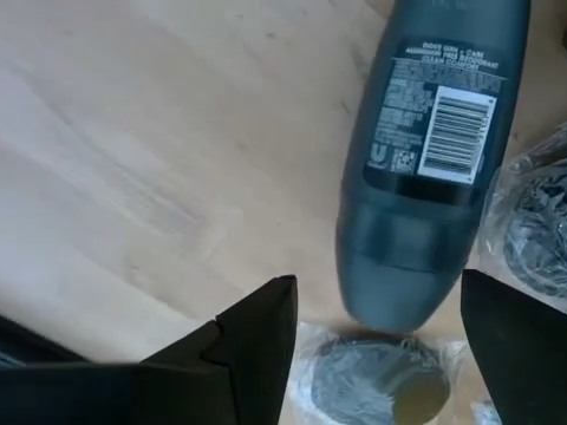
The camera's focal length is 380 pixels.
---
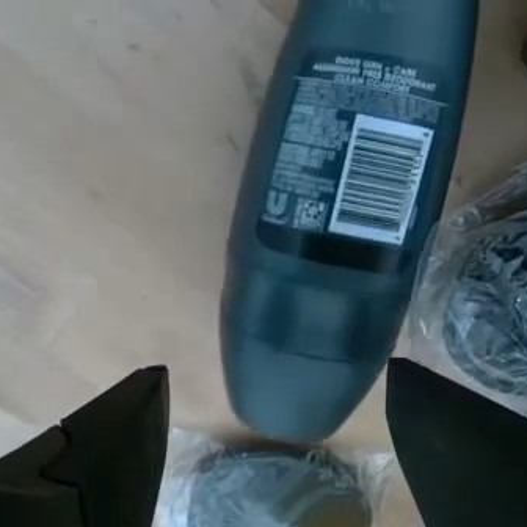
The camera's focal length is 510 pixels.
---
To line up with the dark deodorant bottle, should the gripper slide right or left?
Right.
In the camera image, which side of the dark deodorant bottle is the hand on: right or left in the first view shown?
Left.
